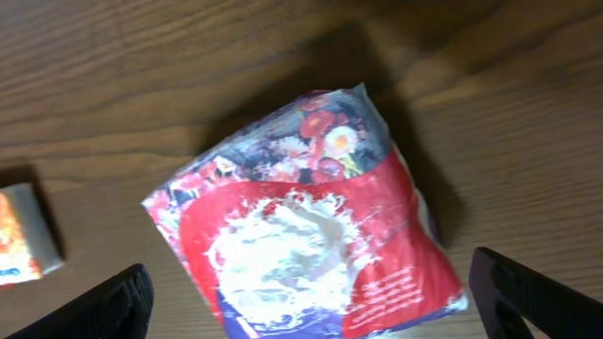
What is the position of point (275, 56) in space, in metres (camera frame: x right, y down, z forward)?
(-0.015, -0.067, 0.188)

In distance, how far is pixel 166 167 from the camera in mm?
222

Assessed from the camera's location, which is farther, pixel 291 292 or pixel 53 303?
pixel 53 303

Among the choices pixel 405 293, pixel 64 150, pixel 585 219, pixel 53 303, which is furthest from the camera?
pixel 53 303

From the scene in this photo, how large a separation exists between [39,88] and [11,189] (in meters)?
0.079

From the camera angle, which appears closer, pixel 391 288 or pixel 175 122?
pixel 391 288

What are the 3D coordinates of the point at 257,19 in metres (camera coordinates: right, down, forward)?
(-0.026, -0.088, 0.185)

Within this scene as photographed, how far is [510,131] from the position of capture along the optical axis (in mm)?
169

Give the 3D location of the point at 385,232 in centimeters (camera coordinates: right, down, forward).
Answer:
(3.8, 2.8, 14.2)

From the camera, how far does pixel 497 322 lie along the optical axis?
82 mm

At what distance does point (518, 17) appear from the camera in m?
0.157

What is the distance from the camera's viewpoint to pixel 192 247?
0.167m

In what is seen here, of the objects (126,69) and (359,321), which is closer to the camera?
(359,321)

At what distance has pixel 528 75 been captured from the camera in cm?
16.1

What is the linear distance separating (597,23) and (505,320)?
0.157 meters

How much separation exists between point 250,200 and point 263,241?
2.1 centimetres

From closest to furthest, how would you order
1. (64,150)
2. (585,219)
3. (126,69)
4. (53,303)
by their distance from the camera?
(585,219)
(126,69)
(64,150)
(53,303)

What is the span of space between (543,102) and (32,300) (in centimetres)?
42.3

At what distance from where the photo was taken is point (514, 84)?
16.4 centimetres

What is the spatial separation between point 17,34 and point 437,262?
0.311 meters

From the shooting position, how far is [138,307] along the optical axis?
89 millimetres

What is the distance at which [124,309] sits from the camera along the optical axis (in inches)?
3.25

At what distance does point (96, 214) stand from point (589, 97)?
328 mm
